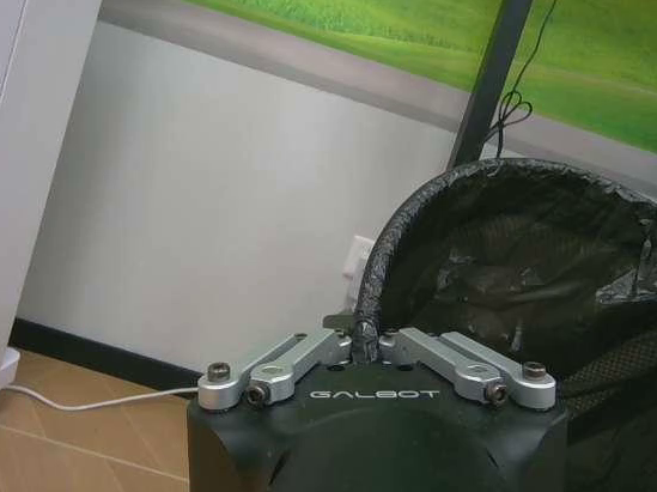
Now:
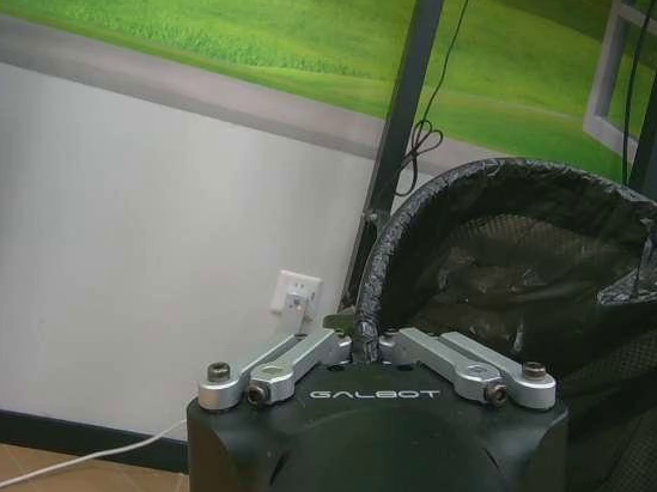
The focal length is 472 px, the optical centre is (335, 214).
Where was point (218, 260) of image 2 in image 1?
[296, 221]
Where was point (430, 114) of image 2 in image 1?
[520, 86]
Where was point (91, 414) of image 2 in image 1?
[172, 355]
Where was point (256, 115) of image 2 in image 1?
[341, 82]
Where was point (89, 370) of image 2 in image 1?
[172, 314]
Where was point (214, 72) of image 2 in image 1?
[304, 38]
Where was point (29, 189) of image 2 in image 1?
[128, 143]
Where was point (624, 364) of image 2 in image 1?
moved
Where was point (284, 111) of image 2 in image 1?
[368, 80]
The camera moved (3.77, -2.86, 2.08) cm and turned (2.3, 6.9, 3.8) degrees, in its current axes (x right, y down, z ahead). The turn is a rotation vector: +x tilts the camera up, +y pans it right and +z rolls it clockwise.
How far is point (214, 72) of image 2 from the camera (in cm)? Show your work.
Same point in image 1: (304, 38)
Lens distortion: small
Corrected for the turn = (304, 38) rotated by (-2.3, -6.9, -3.8) degrees = (236, 61)
Shift in x = 236 - 214 = 22 px
Pixels from centre = 236 - 335 = -99 px
Depth = (focal length * move right - pixels from centre * move ahead) / shift = (472 * 3.77 - (-99) * 2.08) / 22 = (1779.44 - (-205.92)) / 22 = 1985.36 / 22 = 90.2 cm
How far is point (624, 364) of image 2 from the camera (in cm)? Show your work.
Same point in image 1: it moved, so can't triangulate
Estimated depth ~ 24.6 cm
